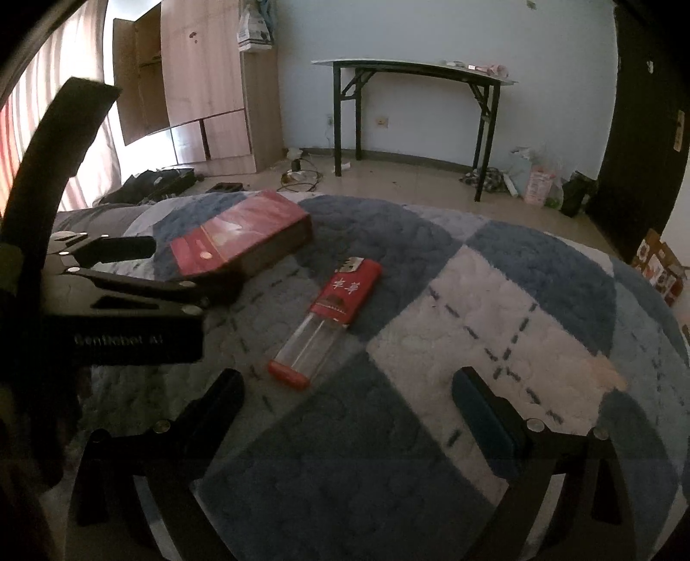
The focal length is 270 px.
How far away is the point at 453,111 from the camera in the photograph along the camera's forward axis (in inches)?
51.91

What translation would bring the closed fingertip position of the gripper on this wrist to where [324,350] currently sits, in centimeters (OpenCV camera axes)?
(-1.2, -1.0, 0.8)

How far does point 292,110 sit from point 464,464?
2.095m

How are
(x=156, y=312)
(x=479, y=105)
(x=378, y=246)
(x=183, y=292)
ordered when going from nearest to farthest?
(x=156, y=312) → (x=183, y=292) → (x=378, y=246) → (x=479, y=105)

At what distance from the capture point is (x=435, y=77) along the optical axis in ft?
3.879

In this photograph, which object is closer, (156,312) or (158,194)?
(156,312)

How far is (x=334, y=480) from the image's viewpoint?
98 mm

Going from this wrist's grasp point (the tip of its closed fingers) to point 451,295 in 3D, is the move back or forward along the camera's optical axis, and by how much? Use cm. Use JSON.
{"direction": "forward", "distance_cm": 3.4}

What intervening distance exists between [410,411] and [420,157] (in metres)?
1.870

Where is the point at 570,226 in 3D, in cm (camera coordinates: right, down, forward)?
(141.8, -46.3, 122.2)

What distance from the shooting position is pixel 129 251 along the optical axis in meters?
0.170

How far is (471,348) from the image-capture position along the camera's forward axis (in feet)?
0.450

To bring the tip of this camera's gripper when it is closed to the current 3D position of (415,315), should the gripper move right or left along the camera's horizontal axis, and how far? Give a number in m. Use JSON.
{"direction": "right", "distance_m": 0.039}

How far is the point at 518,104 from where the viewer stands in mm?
1108

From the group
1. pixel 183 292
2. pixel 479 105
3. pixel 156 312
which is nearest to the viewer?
pixel 156 312

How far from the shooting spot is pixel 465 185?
1459mm

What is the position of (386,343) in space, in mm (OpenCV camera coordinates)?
(21, 23, 142)

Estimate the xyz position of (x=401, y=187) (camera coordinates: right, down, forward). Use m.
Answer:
(0.303, -0.621, 1.384)

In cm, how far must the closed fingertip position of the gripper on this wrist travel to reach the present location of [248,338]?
5.8

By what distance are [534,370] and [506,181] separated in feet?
5.860

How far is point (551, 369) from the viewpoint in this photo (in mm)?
121

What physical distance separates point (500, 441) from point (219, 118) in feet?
6.259

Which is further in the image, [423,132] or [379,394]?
[423,132]

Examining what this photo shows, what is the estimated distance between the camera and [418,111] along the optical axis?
55.00 inches

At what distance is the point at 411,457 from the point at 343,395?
0.144 ft

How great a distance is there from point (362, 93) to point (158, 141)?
157.2 centimetres

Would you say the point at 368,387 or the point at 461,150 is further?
the point at 461,150
